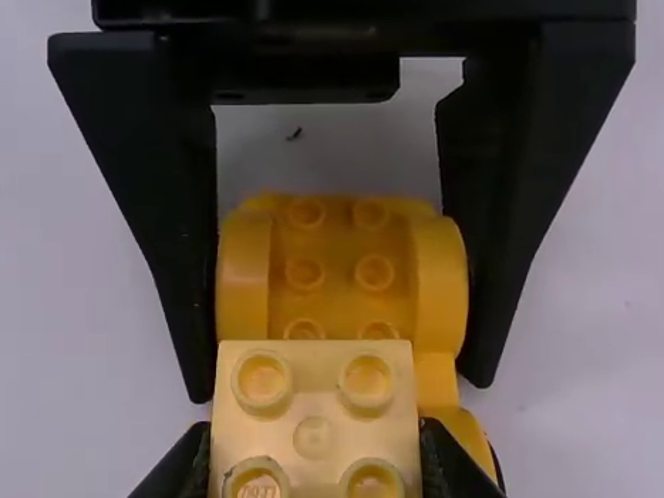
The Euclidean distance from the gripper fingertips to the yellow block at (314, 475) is 0.5 in.
